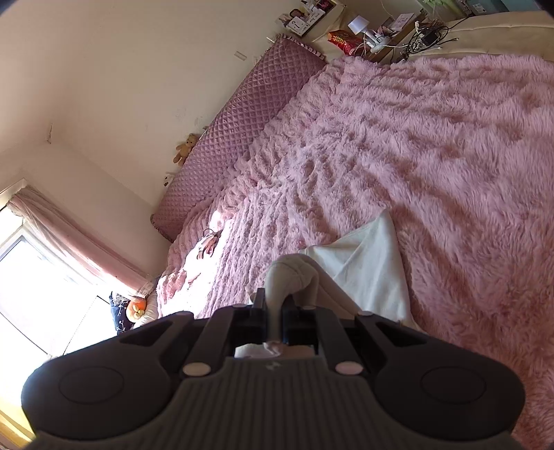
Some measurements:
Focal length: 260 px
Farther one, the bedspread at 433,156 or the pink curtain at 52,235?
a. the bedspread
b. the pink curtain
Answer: b.
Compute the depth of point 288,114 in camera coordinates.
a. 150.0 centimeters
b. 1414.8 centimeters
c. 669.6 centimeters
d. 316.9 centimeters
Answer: a.
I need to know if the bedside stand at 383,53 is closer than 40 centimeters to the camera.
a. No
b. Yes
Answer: a.
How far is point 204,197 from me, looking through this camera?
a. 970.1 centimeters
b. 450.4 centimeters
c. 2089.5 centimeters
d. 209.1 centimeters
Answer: d.
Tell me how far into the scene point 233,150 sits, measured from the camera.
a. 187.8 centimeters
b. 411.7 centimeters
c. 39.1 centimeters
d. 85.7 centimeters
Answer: a.
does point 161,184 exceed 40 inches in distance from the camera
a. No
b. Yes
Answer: b.
